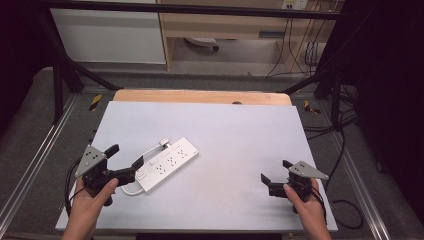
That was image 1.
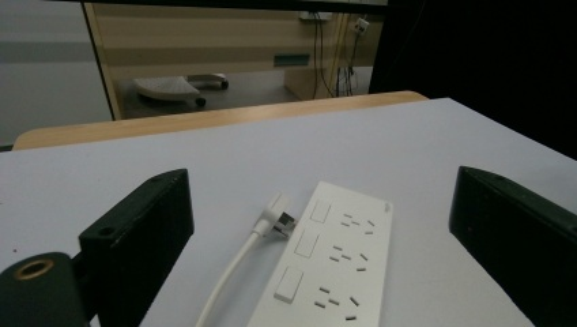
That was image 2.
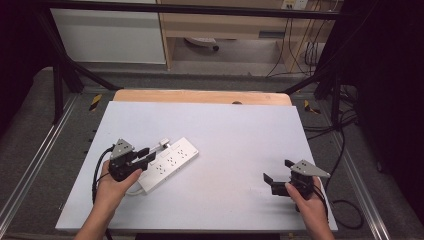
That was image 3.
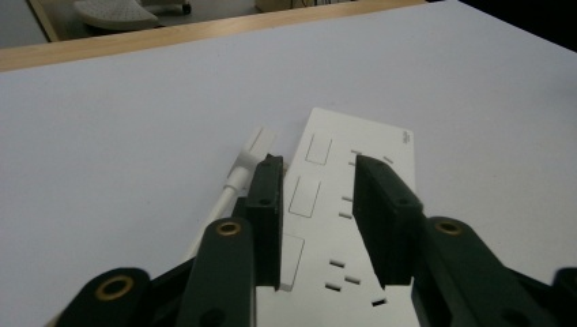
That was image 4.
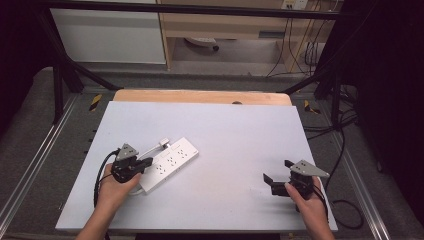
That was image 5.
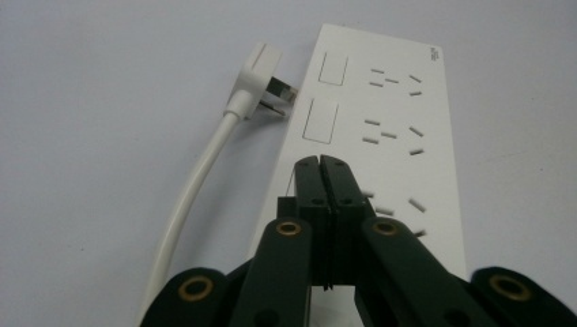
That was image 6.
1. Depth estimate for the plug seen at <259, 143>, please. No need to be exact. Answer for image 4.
About 20 cm.
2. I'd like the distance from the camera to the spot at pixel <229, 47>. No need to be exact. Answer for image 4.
It's roughly 35 cm from the lens.
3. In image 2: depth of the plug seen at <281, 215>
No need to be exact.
I'd estimate 29 cm.
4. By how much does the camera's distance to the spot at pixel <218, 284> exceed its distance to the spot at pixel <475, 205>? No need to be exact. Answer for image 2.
Close to 13 cm.
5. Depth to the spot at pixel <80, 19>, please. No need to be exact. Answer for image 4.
Roughly 146 cm from the viewpoint.
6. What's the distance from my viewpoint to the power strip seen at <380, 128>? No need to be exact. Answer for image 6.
Roughly 15 cm from the viewpoint.
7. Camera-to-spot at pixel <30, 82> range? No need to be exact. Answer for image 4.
27 cm, roughly.
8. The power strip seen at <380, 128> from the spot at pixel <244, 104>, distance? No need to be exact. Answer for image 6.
Straight line: 7 cm.
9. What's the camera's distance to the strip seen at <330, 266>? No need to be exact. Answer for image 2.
Depth: 24 cm.
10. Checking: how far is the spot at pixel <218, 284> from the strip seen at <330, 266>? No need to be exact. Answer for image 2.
Approximately 9 cm.
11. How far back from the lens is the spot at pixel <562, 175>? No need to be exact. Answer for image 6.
It's about 18 cm away.
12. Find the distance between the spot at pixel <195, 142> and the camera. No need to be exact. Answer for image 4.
I'd estimate 24 cm.
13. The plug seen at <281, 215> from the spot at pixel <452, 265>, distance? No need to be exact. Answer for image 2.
About 17 cm.
